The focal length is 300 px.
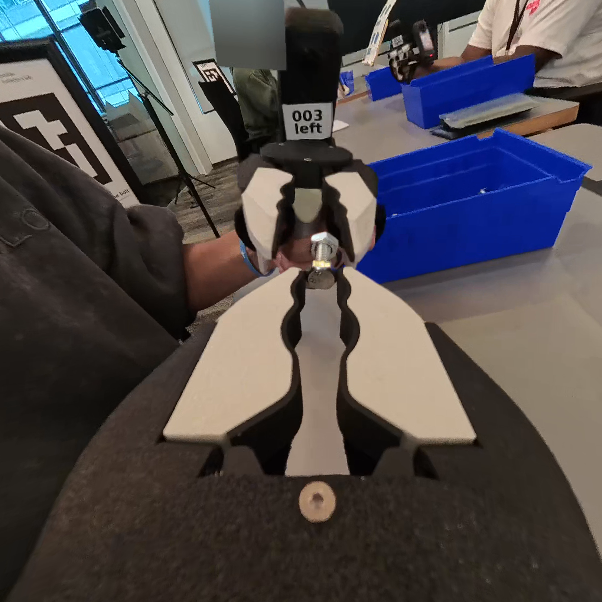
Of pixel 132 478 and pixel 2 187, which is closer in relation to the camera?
pixel 132 478

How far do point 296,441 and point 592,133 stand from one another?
80.6 cm

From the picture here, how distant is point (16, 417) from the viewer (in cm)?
23.5

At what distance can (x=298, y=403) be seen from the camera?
74 millimetres

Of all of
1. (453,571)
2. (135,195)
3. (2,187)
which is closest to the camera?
(453,571)

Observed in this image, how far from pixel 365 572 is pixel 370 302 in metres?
0.072

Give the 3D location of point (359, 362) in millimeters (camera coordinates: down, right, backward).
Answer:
(16, 16, -80)

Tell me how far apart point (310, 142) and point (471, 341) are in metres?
0.249

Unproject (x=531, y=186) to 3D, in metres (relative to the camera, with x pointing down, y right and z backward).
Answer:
(-0.123, 0.249, -0.302)

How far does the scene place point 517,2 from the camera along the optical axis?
0.881 m

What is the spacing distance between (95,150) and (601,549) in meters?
0.819

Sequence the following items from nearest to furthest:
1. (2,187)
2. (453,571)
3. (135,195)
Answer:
(453,571) < (2,187) < (135,195)

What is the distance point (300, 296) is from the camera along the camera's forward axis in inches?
4.70

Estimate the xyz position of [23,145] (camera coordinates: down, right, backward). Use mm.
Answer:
(-168, -295, -340)

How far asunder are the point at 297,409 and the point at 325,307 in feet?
1.106

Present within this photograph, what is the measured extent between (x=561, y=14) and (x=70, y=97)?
4.049 ft

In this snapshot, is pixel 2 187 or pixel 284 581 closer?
pixel 284 581

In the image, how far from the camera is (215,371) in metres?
0.080

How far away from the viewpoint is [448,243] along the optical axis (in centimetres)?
36.0

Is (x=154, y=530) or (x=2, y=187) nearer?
(x=154, y=530)

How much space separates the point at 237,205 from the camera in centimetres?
319.0

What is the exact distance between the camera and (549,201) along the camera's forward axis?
0.314 m

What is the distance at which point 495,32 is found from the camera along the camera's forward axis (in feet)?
3.342
